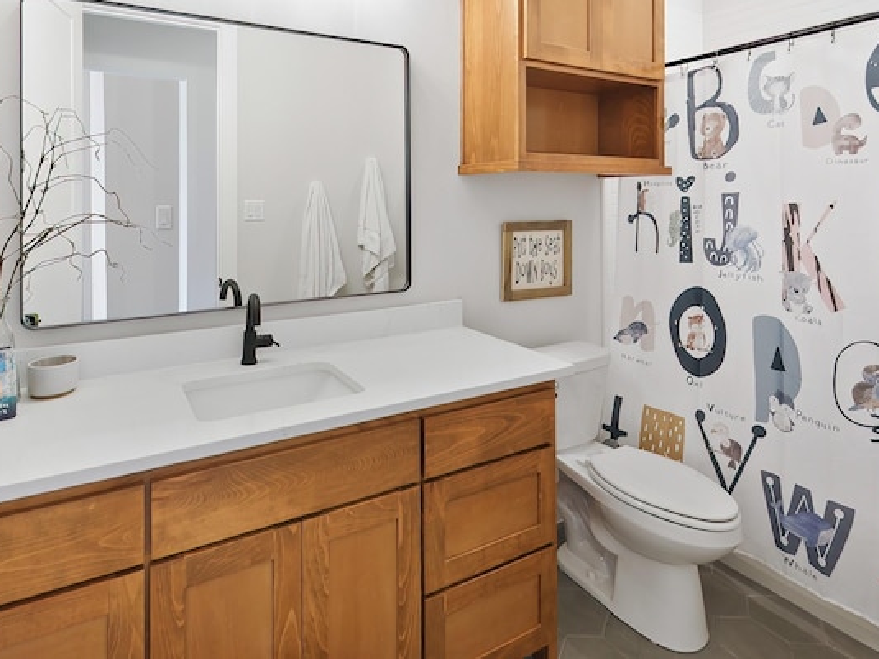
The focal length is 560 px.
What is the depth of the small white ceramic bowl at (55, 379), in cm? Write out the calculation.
Endpoints: (25, 377), (79, 377)
Real span ≈ 11.9 cm
Apparent span = 79 − 25 = 54 px
Distance = focal length × real span ÷ apparent span = 560 × 11.9 ÷ 54 = 123.4 cm
